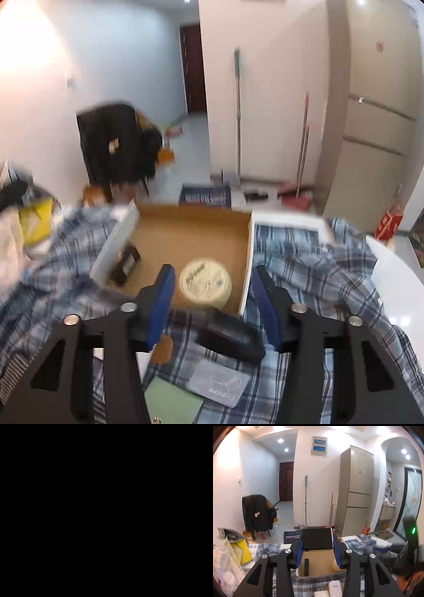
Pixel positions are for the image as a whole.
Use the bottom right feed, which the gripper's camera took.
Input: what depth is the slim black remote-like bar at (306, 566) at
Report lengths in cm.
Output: About 26.1 cm
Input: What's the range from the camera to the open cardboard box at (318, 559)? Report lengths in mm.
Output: About 333 mm
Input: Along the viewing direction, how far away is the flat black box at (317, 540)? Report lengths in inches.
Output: About 4.0 in
